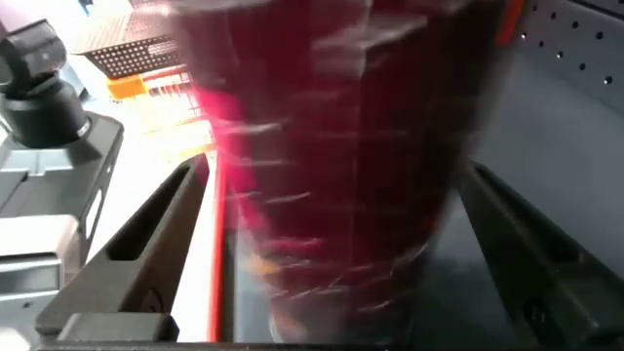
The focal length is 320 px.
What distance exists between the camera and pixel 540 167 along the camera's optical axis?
23.6cm

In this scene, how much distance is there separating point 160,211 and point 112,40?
2.406 ft

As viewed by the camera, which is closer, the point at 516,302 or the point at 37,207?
the point at 516,302

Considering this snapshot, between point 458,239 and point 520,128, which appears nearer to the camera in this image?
point 458,239

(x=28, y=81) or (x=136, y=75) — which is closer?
(x=28, y=81)

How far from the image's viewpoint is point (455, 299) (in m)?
0.17

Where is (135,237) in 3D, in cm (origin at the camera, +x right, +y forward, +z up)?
(-4.7, 8.4, -1.7)

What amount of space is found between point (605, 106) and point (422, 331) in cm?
24.3

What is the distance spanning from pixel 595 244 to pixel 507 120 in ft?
0.43

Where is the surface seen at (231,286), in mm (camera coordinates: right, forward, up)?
(-44, 177, -62)

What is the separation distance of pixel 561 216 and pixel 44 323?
0.25 metres

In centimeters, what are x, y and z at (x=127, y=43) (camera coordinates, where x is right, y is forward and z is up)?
(-37.8, 65.2, 27.2)

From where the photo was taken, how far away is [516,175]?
231 mm

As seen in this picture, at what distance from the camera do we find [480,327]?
158 millimetres

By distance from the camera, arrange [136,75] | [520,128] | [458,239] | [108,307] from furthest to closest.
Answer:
[136,75]
[520,128]
[458,239]
[108,307]

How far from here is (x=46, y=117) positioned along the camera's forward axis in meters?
0.41

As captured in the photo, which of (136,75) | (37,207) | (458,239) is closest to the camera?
(458,239)

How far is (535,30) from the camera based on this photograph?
31.0cm

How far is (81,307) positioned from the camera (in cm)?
6.5

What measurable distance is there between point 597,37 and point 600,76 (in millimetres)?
32

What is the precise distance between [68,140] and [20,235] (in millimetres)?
159

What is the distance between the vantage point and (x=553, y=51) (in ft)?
0.96

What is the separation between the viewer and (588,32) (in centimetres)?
26.1
